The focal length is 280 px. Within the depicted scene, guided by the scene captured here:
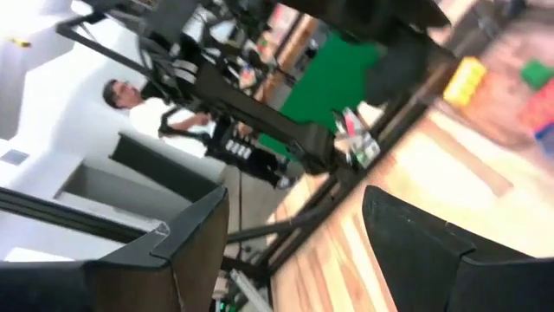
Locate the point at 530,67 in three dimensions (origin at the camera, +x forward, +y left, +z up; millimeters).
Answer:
(343, -313, 106)

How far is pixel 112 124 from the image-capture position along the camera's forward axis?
4.189 metres

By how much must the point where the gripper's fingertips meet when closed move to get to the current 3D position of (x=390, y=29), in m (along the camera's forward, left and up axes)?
(0.157, -0.099, 0.137)

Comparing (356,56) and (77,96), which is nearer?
(356,56)

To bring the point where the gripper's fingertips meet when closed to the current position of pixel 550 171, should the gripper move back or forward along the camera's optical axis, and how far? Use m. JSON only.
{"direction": "forward", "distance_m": 0.206}

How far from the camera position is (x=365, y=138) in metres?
0.578

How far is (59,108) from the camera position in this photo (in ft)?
12.927

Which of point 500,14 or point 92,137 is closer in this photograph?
point 500,14

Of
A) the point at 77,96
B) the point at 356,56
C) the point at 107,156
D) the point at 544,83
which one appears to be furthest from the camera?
the point at 107,156

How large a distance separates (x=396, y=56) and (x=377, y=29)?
0.035m

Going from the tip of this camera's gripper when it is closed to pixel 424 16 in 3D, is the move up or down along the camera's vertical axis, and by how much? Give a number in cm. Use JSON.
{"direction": "up", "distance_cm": 16.6}

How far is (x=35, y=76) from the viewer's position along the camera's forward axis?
12.292 ft

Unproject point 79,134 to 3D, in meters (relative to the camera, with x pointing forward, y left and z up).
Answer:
(4.160, 2.935, 0.281)

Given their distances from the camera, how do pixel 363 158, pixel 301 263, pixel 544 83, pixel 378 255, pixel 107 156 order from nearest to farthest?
pixel 378 255 → pixel 544 83 → pixel 363 158 → pixel 301 263 → pixel 107 156

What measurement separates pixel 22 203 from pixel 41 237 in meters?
3.409

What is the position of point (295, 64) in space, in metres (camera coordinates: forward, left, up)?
(1.508, -0.105, 0.477)

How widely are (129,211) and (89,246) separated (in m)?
1.422

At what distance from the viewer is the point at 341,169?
1.857 feet

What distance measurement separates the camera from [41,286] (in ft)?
0.111

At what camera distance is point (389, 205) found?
0.287ft

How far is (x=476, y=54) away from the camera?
0.453 m

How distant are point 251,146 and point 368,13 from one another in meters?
1.643

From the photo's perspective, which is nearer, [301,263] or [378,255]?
[378,255]

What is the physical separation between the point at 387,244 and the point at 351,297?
462mm

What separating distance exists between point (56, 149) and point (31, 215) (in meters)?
4.611

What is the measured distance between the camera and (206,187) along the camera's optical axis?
15.859 feet

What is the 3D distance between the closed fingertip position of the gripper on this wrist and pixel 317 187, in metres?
0.611
